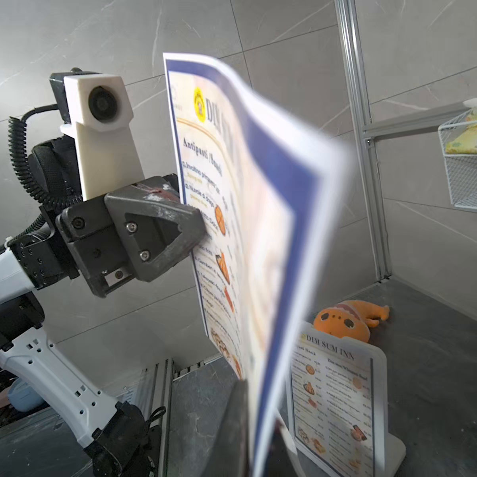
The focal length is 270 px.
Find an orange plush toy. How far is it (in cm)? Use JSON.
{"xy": [342, 320], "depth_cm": 58.5}
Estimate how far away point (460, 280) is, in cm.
62.4
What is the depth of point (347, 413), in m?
0.371
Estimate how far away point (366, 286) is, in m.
0.882
